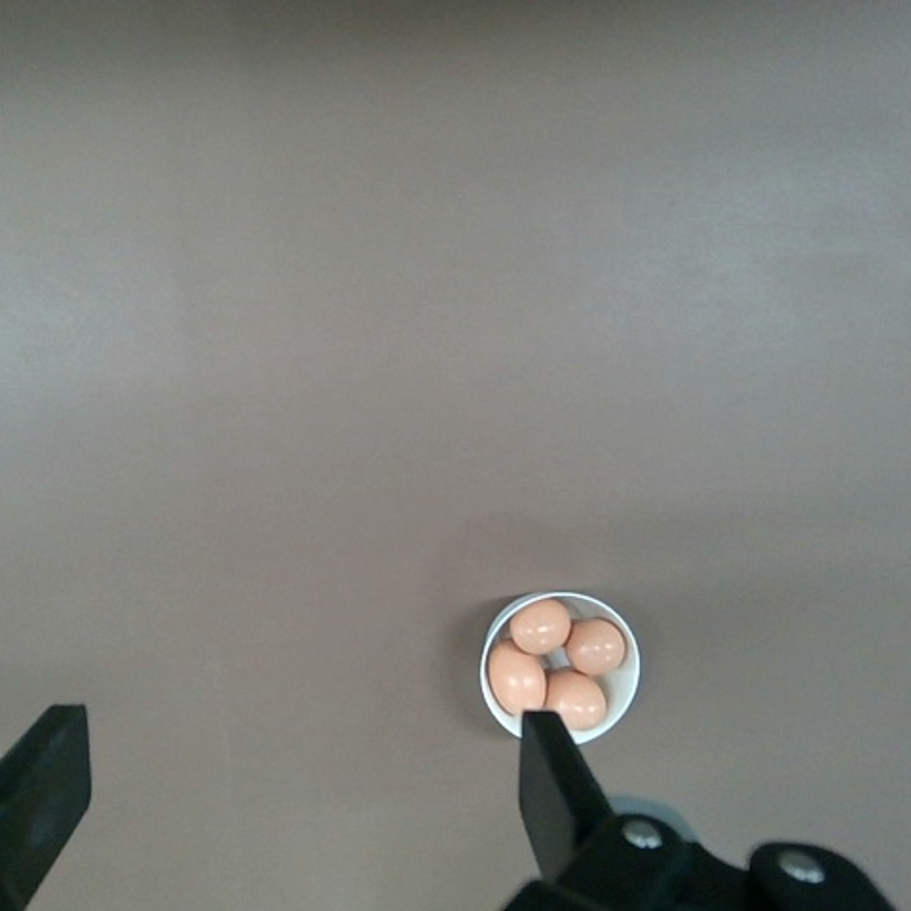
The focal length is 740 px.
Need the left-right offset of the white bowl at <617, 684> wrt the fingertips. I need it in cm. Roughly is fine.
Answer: 21 cm to the right
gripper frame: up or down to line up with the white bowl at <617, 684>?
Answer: down
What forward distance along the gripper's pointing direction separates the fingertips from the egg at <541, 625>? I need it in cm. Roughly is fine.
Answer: 36 cm
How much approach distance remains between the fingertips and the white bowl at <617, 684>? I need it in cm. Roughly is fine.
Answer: 37 cm
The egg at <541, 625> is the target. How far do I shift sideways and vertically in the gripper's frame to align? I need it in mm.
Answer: 147 mm to the right / 104 mm down
